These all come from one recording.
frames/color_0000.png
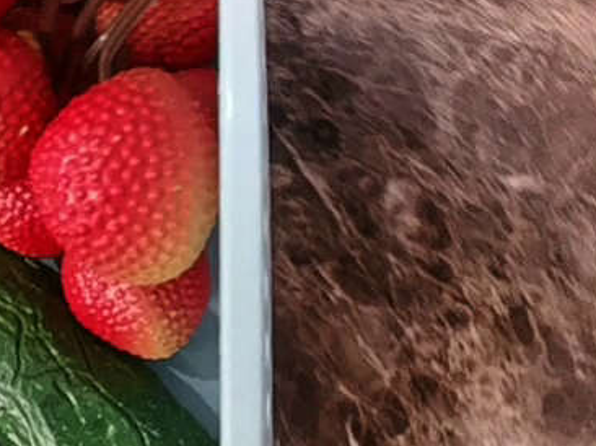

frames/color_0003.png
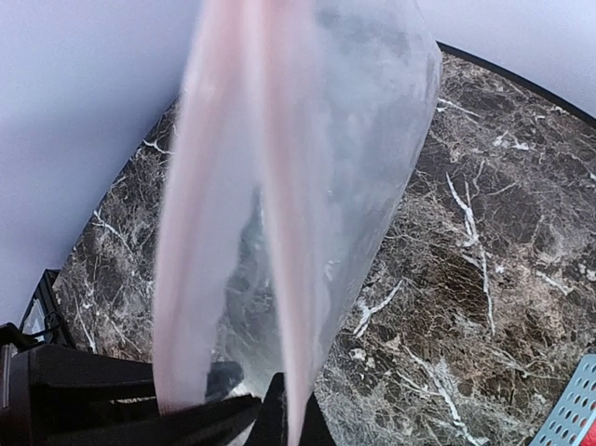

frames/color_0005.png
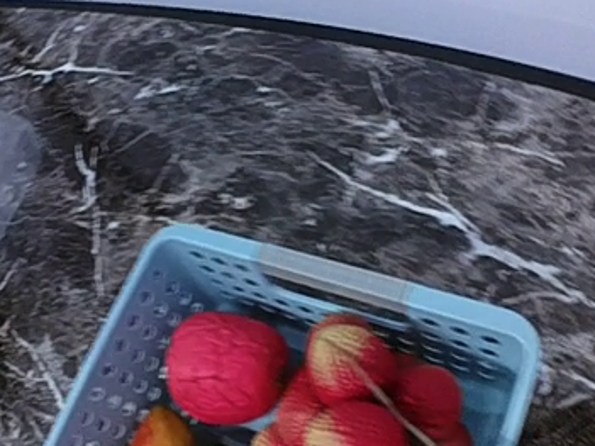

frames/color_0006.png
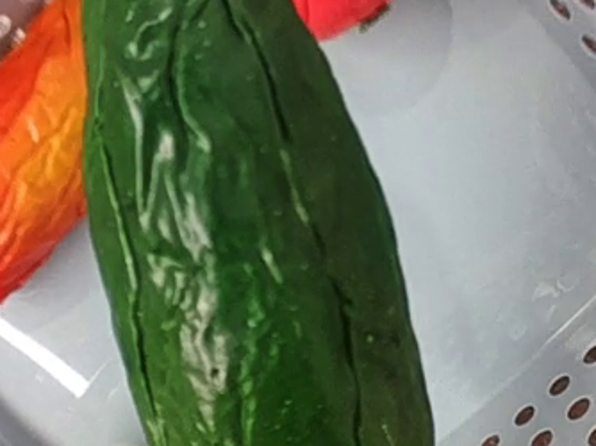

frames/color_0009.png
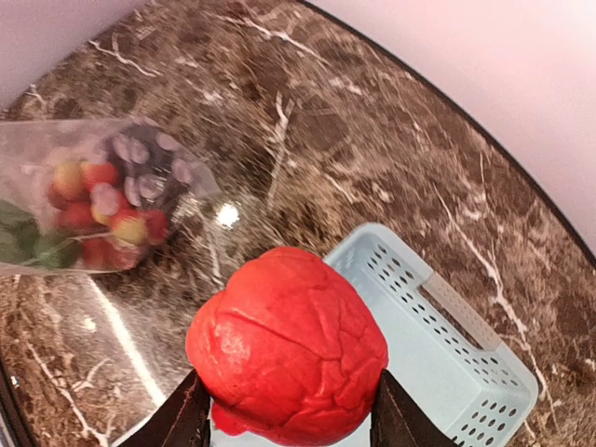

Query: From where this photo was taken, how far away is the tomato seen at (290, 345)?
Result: 7.1 cm
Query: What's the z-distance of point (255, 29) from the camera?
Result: 45.5 cm
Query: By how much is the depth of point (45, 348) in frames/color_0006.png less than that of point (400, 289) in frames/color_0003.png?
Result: 8.8 cm
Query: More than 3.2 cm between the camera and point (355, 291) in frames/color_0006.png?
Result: yes
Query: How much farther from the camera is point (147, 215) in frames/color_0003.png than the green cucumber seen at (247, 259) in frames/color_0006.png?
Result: 39.0 cm
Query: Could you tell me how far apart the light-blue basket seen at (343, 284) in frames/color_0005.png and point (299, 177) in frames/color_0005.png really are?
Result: 16.1 cm
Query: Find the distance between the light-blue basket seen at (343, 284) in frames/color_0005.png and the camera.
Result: 26.8 cm
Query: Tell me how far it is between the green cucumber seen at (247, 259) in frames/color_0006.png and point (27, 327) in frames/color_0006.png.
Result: 17.1 cm
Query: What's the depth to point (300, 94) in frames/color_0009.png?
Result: 39.3 cm
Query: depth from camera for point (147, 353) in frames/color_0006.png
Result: 6.6 cm
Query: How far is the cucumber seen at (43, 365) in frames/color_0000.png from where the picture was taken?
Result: 11.4 cm
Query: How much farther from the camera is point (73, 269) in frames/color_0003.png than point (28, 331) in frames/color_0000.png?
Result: 37.8 cm
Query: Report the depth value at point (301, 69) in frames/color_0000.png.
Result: 16.4 cm
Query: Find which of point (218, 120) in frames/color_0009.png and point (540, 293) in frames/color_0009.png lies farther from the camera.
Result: point (218, 120) in frames/color_0009.png
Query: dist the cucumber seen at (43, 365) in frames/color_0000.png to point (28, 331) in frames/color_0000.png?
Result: 0.9 cm
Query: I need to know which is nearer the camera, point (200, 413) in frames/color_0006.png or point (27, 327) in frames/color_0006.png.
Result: point (200, 413) in frames/color_0006.png
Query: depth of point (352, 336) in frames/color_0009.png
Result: 7.8 cm
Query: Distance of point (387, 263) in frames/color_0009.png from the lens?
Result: 24.9 cm
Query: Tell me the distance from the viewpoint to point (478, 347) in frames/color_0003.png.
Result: 24.5 cm
